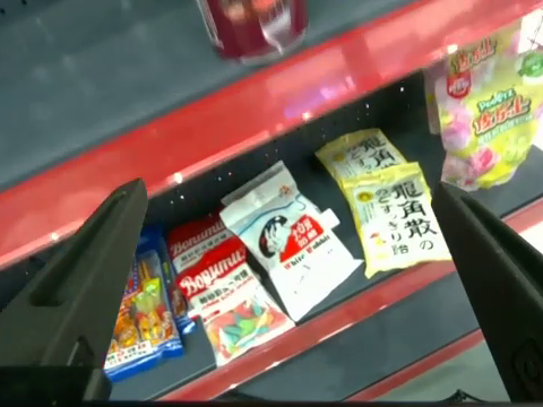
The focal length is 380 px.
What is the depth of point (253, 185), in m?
0.689
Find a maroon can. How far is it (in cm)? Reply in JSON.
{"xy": [256, 27], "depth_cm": 21.3}
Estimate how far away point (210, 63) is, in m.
0.238
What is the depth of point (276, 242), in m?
0.591
